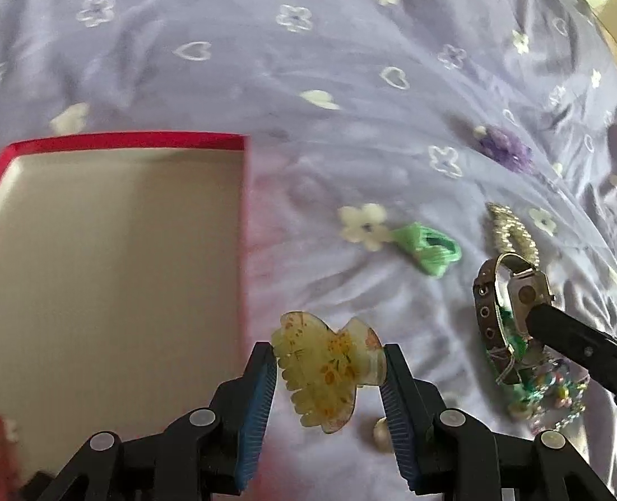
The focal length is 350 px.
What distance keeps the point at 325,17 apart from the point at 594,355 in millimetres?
455

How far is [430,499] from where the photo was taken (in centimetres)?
14.7

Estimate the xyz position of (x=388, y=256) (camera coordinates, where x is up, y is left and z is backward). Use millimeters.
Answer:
(-4, -58, -247)

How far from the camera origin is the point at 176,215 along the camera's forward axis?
0.221 metres

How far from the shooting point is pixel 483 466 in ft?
0.184

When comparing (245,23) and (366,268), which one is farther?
(245,23)

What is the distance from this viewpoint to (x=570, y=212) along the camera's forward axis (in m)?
0.389

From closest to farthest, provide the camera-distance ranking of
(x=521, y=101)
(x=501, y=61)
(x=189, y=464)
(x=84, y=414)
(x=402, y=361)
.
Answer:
(x=189, y=464) → (x=402, y=361) → (x=84, y=414) → (x=501, y=61) → (x=521, y=101)

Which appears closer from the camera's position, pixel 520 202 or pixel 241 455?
pixel 241 455

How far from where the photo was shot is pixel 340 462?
0.511 feet

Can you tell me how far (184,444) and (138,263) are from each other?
0.511ft

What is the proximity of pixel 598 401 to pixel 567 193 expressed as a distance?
387 mm

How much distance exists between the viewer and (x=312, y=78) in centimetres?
34.1

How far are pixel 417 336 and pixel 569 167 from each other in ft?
1.895

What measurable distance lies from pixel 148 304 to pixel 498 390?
23.8cm

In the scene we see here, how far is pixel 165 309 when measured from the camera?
185 mm

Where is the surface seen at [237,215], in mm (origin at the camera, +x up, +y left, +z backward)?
(24, 48, -230)

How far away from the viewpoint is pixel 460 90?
0.442 metres

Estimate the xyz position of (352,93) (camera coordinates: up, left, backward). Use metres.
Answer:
(0.173, -0.046, -0.350)

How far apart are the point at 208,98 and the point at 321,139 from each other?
0.112m

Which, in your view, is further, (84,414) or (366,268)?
(366,268)

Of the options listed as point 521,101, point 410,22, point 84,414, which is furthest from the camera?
point 521,101

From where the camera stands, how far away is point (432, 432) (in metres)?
0.073
